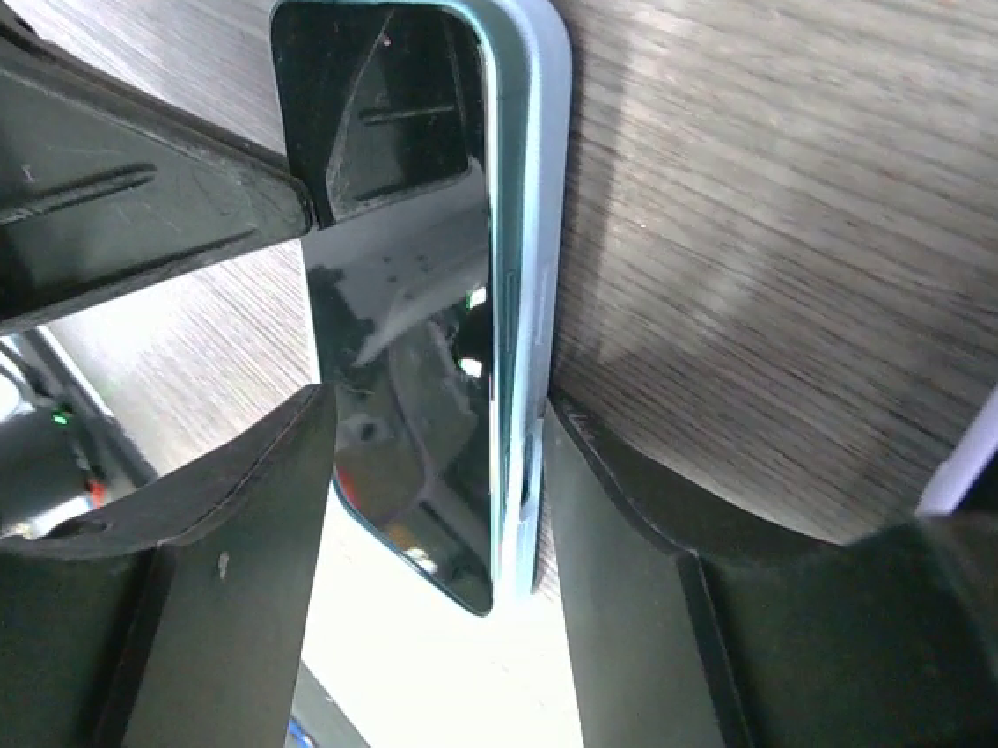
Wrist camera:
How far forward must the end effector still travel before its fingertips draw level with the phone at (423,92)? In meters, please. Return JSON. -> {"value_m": 0.032}
